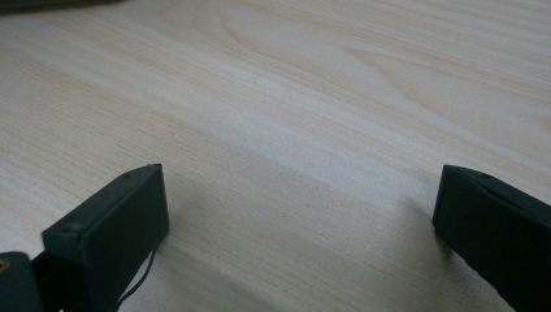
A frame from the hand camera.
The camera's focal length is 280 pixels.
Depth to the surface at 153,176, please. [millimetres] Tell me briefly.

From the viewpoint of this photo, the surface at 153,176 is 72 millimetres away.

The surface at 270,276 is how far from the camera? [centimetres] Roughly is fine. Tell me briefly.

The surface at 270,276 has a depth from the camera of 9 centimetres.

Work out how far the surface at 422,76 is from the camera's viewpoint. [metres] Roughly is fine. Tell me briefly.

The distance between the lens and the surface at 422,76 is 0.13 metres.

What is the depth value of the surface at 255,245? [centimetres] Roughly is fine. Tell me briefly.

The distance from the camera to the surface at 255,245 is 10 centimetres.

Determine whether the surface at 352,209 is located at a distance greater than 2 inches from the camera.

Yes.

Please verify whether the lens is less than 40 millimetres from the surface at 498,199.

No.

